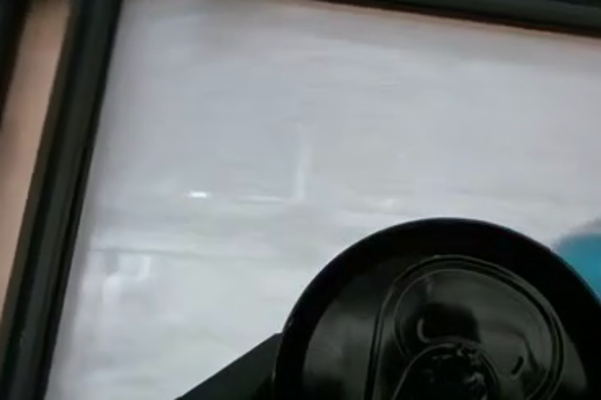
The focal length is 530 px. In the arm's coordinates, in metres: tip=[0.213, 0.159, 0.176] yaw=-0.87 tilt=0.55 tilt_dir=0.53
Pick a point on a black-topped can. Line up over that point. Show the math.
Black-topped can: pixel (448, 379)
Where the gripper would land: (420, 355)
Gap right in the image ≈ 0.000 m
Gap up in the image ≈ -0.004 m
Image right, in the arm's axes = (cos(yaw), sin(yaw)) = (cos(-0.87), sin(-0.87)) = (0.645, -0.764)
Image up, in the arm's axes = (-sin(yaw), cos(yaw)) = (0.764, 0.645)
Move = gap right * image right + gap up * image up = 0.000 * (0.645, -0.764) + (-0.004) * (0.764, 0.645) = (-0.003, -0.003) m
Goal = tip + move = (0.213, 0.159) + (-0.003, -0.003) = (0.210, 0.156) m
Length of the move = sqrt((-0.003)^2 + (-0.003)^2) = 0.004 m
Lined up before moving (within 0.02 m)? 0.004 < 0.02, so yes
